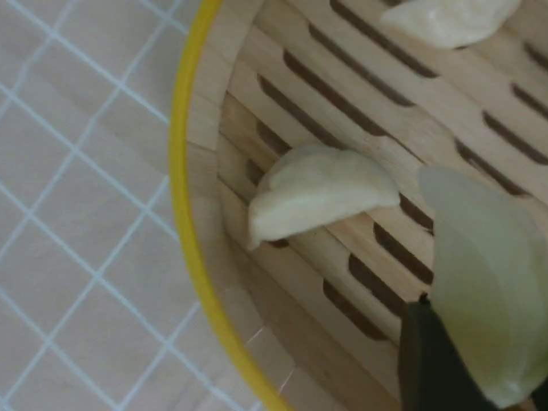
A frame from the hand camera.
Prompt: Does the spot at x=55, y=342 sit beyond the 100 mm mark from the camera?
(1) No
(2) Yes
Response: (2)

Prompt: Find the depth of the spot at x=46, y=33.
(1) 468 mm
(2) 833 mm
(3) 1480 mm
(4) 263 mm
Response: (4)

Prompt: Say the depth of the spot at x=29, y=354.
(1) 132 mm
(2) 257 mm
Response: (2)

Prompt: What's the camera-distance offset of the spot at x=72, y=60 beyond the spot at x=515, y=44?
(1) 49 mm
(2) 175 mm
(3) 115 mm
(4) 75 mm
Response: (4)

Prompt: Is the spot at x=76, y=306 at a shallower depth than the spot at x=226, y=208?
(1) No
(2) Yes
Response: (1)

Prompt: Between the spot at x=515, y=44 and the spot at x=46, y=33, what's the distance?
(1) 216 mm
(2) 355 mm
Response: (1)

